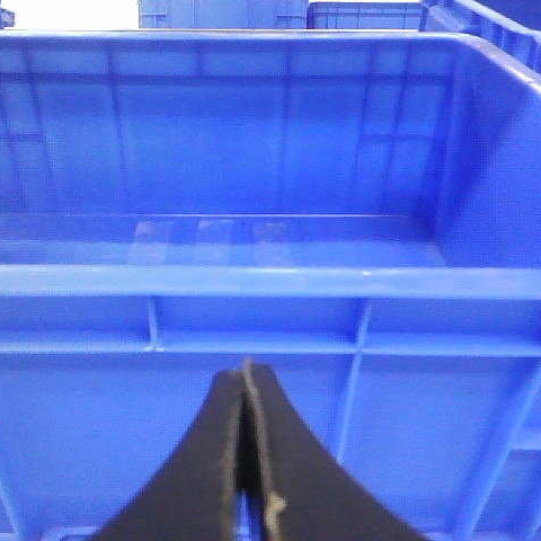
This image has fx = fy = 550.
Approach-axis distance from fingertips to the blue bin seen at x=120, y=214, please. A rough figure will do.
14 inches.

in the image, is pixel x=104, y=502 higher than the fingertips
No.

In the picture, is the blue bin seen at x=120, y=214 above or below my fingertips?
Above.

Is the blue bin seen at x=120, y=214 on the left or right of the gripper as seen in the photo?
Left.

